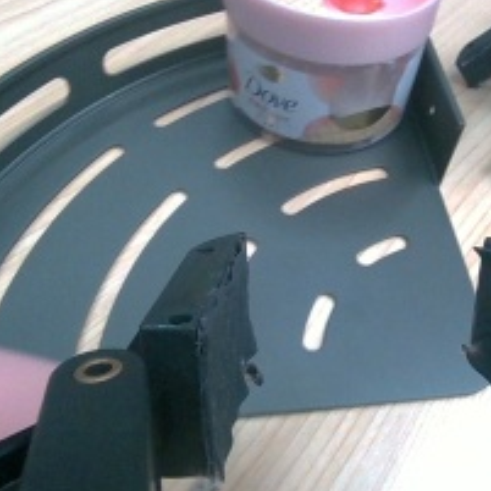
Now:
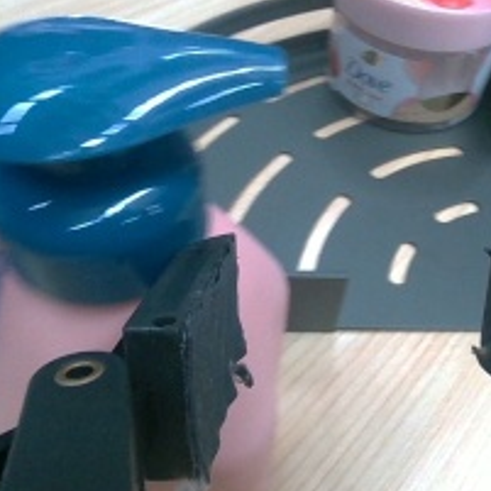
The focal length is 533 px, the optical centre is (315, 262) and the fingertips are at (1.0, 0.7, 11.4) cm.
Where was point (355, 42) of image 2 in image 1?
[251, 56]
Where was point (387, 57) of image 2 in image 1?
[288, 72]
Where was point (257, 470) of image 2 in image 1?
out of view
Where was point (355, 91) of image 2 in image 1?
[258, 111]
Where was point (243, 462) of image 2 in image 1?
out of view
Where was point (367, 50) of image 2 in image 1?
[265, 64]
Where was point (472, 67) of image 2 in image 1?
[391, 78]
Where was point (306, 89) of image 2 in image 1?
[204, 108]
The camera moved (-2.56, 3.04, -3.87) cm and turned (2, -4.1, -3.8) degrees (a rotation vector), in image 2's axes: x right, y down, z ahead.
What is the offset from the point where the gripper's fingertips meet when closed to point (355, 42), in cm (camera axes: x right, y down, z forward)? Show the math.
Same point in image 1: (251, 56)
Lens distortion: small
Corrected for the turn = (251, 56) rotated by (-2, 4.1, 3.8) degrees = (303, 76)
Disparity in x = 303 - 355 = -52 px
Pixels from centre = 303 - 315 = -12 px
Depth = (focal length · move right - pixels from centre · move ahead) / disparity = (533 · (-2.56) - (-12) · (-3.87)) / (-52) = (-1364.48 - 46.44) / (-52) = -1410.92 / (-52) = 27.1 cm
Right of the camera = (x - centre x) · depth / focal length = (355 - 315) · 27.1 / 533 = 2.0 cm
Down from the camera = (y - centre y) · depth / focal length = (42 - 262) · 27.1 / 533 = -11.2 cm
Offset = (right, down, depth) - fingertips = (2.0, -11.2, 27.1) - (1.0, 0.7, 11.4) = (1.0, -11.9, 15.7) cm
If I closed now, would that point be between the fingertips? no
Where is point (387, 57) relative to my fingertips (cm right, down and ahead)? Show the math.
Same point in image 1: (288, 72)
Lens distortion: small
Corrected for the turn = (288, 72) rotated by (-2, 4.1, 3.8) degrees = (338, 93)
Disparity in x = 338 - 387 = -49 px
Pixels from centre = 338 - 315 = 23 px
Depth = (focal length · move right - pixels from centre · move ahead) / disparity = (533 · (-2.56) - 23 · (-3.87)) / (-49) = (-1364.48 - (-89.01)) / (-49) = -1275.47 / (-49) = 26.0 cm
Right of the camera = (x - centre x) · depth / focal length = (387 - 315) · 26.0 / 533 = 3.5 cm
Down from the camera = (y - centre y) · depth / focal length = (57 - 262) · 26.0 / 533 = -10.0 cm
Offset = (right, down, depth) - fingertips = (3.5, -10.0, 26.0) - (1.0, 0.7, 11.4) = (2.5, -10.7, 14.6) cm
If I closed now, would that point be between the fingertips? no
